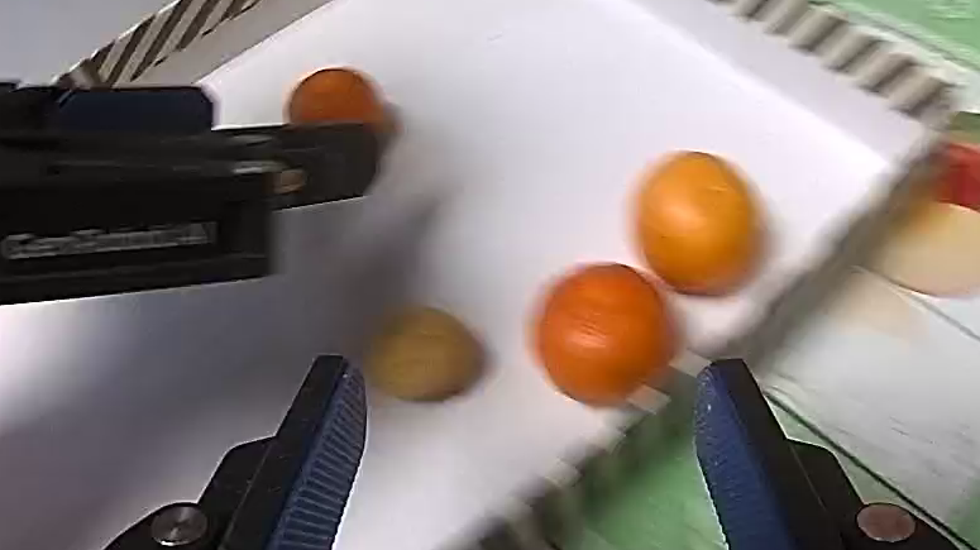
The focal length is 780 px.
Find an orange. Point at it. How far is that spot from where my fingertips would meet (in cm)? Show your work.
Where the fingertips would meet: at (531, 389), depth: about 12.9 cm
Orange: at (697, 224), depth: about 17.3 cm
Forward = object depth - fingertip depth = 17.3 - 12.9 = 4.4 cm
Right of the fingertips: about 3.8 cm
Down from the fingertips: about -2.5 cm
Distance = sqrt(forward^2 + right^2 + down^2) = sqrt(4.4^2 + 3.8^2 + (-2.5)^2) = 6.3 cm
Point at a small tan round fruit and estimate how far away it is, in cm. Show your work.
Position in the image: (424, 350)
Edges: (367, 354), (482, 354)
Span in pixels = 482 - 367 = 115 px
Physical span: about 2.7 cm
Distance from the camera = focal length * physical span / span in pixels = 780 * 2.7 / 115 = 18.3 cm
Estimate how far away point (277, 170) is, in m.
0.126
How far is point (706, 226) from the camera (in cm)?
17.2
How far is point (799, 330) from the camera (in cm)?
18.1
